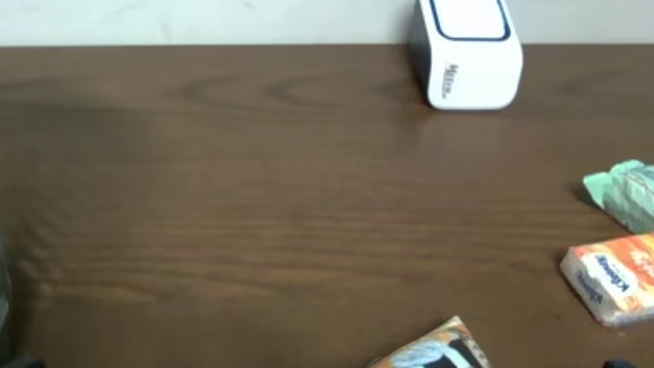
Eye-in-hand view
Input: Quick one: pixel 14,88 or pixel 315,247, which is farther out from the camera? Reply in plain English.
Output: Pixel 14,88 is further away.
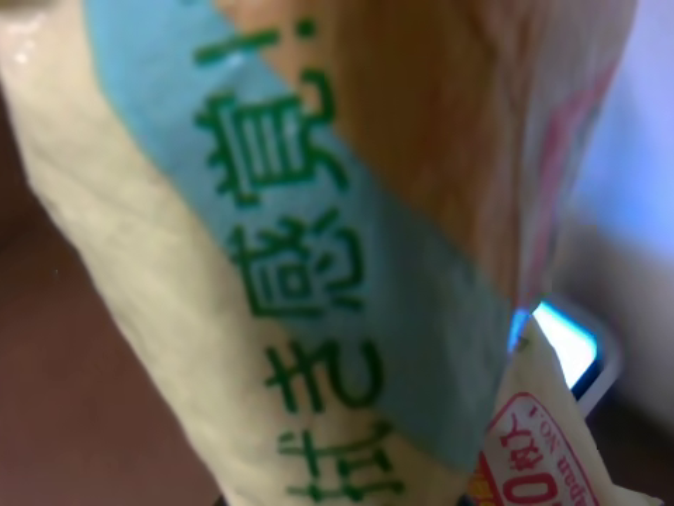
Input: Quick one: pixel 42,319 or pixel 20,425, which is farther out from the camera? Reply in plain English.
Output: Pixel 42,319 is further away.
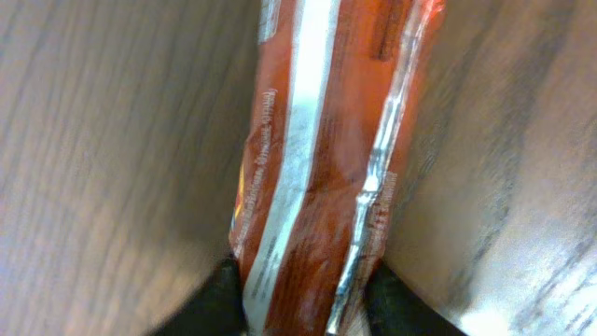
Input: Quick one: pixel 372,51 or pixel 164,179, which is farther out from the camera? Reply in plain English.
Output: Pixel 164,179 is further away.
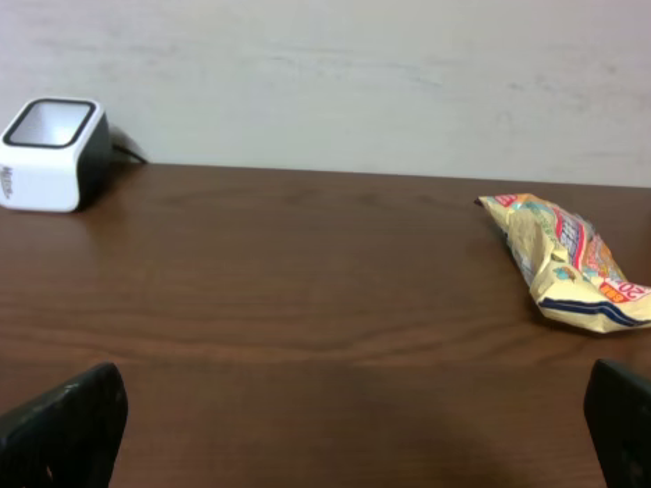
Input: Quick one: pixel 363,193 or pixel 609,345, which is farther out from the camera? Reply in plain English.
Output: Pixel 363,193 is further away.
